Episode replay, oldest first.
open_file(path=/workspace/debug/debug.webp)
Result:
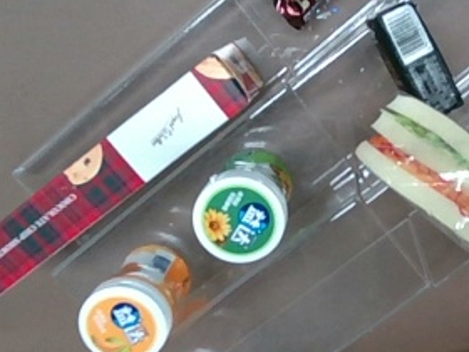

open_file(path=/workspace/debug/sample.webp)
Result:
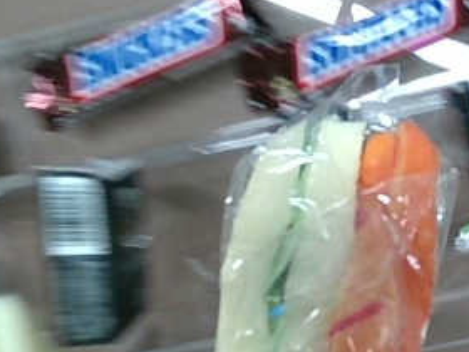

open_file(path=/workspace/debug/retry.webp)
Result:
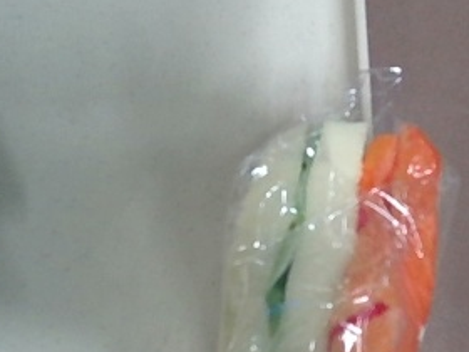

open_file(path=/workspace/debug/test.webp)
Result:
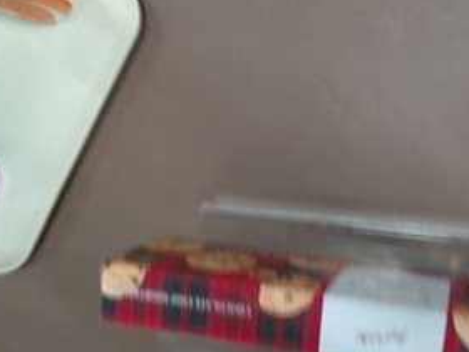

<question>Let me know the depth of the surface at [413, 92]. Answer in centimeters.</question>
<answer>46.4 cm.</answer>
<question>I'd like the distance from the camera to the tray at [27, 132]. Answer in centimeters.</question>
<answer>57.0 cm.</answer>
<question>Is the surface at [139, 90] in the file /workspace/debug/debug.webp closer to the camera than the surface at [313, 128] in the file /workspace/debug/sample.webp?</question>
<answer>No.</answer>
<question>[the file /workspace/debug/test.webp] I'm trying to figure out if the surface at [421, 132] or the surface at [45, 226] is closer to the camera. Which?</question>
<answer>The surface at [421, 132].</answer>
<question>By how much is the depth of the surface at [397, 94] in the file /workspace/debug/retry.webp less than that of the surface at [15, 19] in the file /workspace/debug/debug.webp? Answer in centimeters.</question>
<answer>35.3 cm.</answer>
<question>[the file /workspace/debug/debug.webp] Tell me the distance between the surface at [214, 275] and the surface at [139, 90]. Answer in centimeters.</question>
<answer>16.7 cm.</answer>
